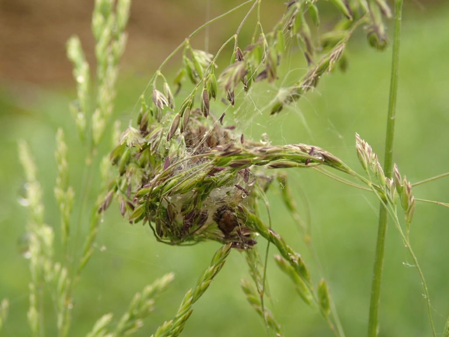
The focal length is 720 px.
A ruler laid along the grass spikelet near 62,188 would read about 0.8 in.
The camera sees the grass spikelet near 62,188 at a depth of 4.9 in.
